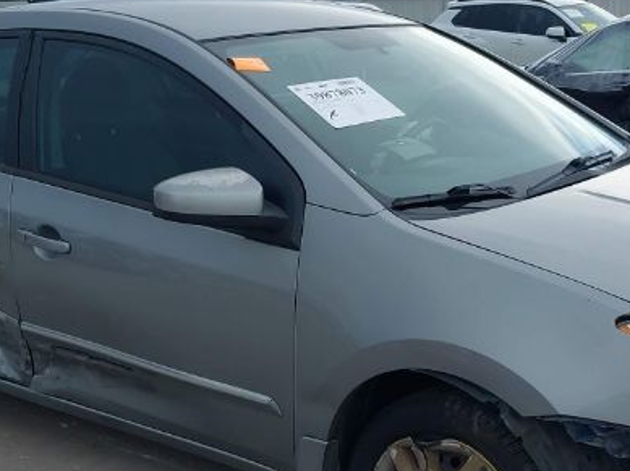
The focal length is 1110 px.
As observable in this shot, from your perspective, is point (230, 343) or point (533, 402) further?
point (230, 343)

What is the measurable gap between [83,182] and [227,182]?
2.64ft

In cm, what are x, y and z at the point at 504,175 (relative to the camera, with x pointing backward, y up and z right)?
(-348, 19, 59)

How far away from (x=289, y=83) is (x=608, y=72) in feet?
21.8

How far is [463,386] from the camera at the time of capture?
2.85 m

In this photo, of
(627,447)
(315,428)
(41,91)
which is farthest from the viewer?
(41,91)

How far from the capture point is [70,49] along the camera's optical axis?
3.91 meters

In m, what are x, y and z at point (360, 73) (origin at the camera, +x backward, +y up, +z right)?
(-3.74, 0.54, 0.15)

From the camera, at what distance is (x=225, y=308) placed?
10.9 feet

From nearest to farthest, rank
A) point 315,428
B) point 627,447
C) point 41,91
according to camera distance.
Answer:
point 627,447
point 315,428
point 41,91

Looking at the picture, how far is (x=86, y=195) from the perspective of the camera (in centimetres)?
374

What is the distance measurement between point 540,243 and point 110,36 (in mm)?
1682

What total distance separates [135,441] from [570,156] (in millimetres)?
2008

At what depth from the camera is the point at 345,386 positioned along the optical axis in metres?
3.07

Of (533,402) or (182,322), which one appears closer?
(533,402)

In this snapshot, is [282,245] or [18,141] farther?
[18,141]

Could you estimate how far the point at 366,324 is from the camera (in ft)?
9.83

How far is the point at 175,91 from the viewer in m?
3.58

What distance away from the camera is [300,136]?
3.28 meters

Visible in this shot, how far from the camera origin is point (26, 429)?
4.59 m

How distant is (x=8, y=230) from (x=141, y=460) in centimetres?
100

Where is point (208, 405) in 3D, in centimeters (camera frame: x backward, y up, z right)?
(-346, -53, -33)

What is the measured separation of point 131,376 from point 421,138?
4.00 feet
